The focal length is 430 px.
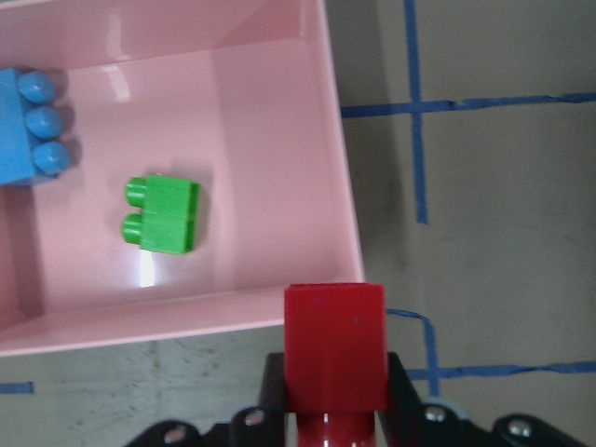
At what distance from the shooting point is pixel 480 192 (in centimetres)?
38.9

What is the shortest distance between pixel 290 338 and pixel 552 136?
359 millimetres

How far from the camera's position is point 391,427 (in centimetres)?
11.1

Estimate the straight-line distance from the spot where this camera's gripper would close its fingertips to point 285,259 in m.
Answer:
0.237

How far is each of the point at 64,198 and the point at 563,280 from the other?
0.461 m

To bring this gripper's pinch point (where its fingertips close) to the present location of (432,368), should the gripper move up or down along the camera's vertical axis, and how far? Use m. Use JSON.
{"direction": "down", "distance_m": 0.073}

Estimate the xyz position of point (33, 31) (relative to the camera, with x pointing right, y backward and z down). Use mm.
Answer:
(-202, -327, -146)

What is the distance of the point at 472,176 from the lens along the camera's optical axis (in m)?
0.390

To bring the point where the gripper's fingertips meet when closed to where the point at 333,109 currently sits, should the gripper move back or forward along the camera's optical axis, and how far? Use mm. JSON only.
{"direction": "forward", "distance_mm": 130}

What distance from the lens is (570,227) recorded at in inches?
15.22

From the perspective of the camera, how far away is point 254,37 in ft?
1.256

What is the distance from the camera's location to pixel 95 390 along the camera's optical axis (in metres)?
0.403

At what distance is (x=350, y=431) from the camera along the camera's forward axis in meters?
0.126

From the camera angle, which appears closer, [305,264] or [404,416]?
[404,416]

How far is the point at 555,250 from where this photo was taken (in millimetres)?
387

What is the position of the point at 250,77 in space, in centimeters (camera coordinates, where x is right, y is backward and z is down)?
(-4.5, -39.4, -13.3)

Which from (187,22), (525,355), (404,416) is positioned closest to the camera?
(404,416)

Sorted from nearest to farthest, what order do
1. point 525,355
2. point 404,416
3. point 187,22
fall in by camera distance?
point 404,416 → point 187,22 → point 525,355

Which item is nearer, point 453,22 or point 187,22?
point 187,22

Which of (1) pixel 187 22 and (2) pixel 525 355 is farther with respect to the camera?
(2) pixel 525 355

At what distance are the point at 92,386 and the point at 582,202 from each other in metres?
0.478

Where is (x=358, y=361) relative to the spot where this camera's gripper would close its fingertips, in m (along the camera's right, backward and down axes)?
(0.006, 0.028, -0.016)

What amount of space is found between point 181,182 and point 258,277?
0.354 ft

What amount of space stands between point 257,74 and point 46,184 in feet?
0.726

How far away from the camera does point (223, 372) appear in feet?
1.309

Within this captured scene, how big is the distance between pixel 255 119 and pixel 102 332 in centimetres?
21.7

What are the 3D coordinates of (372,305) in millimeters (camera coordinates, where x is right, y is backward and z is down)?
(23, -134, 25)
